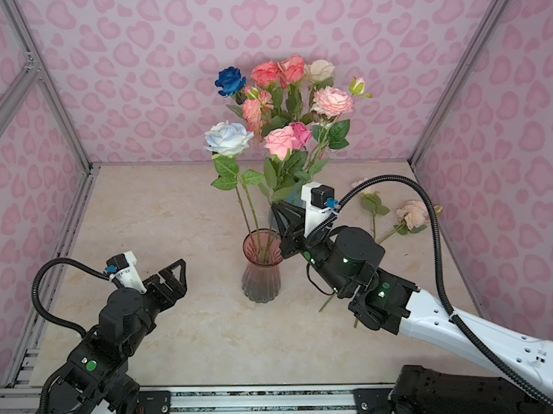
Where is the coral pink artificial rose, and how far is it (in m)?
(264, 73), 0.814 m
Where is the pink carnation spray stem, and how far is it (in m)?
(253, 108), 0.763 m
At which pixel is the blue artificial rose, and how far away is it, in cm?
(231, 81), 79.3 cm
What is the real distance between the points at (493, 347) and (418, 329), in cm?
8.6
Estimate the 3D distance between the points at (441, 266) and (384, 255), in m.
0.100
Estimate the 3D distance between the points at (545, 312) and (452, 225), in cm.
35.6
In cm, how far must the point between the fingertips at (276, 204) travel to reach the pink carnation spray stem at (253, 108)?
22.8
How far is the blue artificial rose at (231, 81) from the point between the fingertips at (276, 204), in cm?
31.3
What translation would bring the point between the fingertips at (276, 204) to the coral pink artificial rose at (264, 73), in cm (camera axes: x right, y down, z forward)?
-1.1, -30.4, 13.4
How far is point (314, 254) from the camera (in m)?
0.586
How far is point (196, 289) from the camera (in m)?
0.937
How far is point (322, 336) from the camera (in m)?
0.855
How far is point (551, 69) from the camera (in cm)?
74.3
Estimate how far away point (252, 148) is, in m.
0.655
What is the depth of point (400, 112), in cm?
111.4
